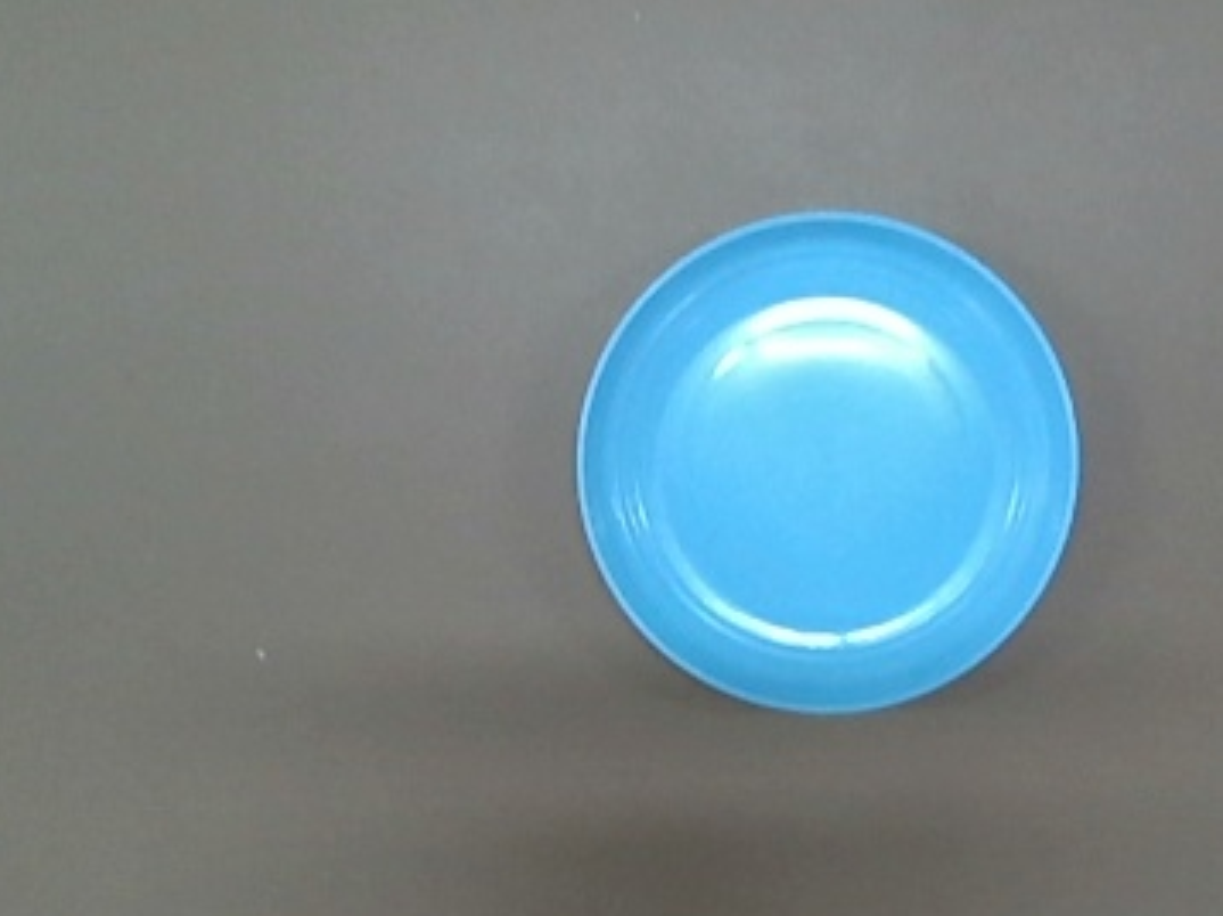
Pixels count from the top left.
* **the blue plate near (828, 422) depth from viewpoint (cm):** 53.8
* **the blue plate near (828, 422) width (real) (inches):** 7.8
